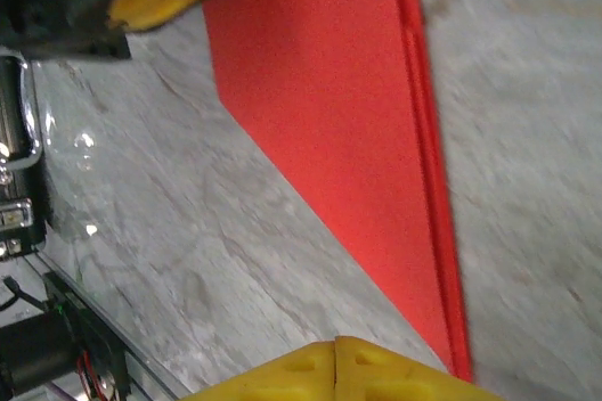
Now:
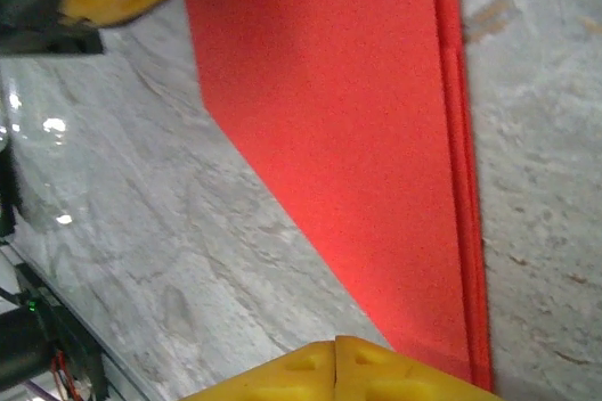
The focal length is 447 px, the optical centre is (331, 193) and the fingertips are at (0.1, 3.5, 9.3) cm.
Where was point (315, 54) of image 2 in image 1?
[309, 47]
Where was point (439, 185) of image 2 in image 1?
[409, 144]
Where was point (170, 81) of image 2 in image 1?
[189, 82]
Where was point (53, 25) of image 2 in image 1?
[100, 26]
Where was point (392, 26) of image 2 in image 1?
[368, 19]
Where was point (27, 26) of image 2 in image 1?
[81, 27]
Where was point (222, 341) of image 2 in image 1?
[236, 316]
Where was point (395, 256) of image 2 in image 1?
[381, 214]
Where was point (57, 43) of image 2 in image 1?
[96, 48]
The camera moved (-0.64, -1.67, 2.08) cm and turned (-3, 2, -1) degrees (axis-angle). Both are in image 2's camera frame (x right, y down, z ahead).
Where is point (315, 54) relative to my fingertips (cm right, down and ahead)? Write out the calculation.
Match in image 1: (309, 47)
Lens distortion: small
With the camera's turn undone = (309, 47) rotated by (3, -2, 1) degrees = (296, 20)
Shift in y = 20 − 54 = -34 px
Pixels from centre = 20 − 193 = -173 px
Depth = (focal length × move down − pixels from centre × move ahead) ÷ shift = (447 × (-1.67) − (-173) × 2.08) ÷ (-34) = (-746.49 − (-359.84)) ÷ (-34) = -386.65 ÷ (-34) = 11.4 cm
Right of the camera = (x − centre x) × depth ÷ focal length = (315 − 331) × 11.4 ÷ 447 = -0.4 cm
Down from the camera = (y − centre y) × depth ÷ focal length = (54 − 193) × 11.4 ÷ 447 = -3.5 cm
Offset = (right, down, depth) − fingertips = (-0.4, -3.5, 11.4) − (0.1, 3.5, 9.3) = (-0.5, -7.0, 2.1) cm
Between the fingers? no
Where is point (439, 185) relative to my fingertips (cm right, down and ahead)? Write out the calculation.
Match in image 1: (409, 144)
Lens distortion: small
With the camera's turn undone = (409, 144) rotated by (3, -2, 1) degrees = (395, 122)
Shift in y = 122 − 185 = -63 px
Pixels from centre = 122 − 193 = -71 px
Depth = (focal length × move down − pixels from centre × move ahead) ÷ shift = (447 × (-1.67) − (-71) × 2.08) ÷ (-63) = (-746.49 − (-147.68)) ÷ (-63) = -598.81 ÷ (-63) = 9.5 cm
Right of the camera = (x − centre x) × depth ÷ focal length = (439 − 331) × 9.5 ÷ 447 = 2.3 cm
Down from the camera = (y − centre y) × depth ÷ focal length = (185 − 193) × 9.5 ÷ 447 = -0.2 cm
Offset = (right, down, depth) − fingertips = (2.3, -0.2, 9.5) − (0.1, 3.5, 9.3) = (2.2, -3.7, 0.2) cm
Between the fingers? no
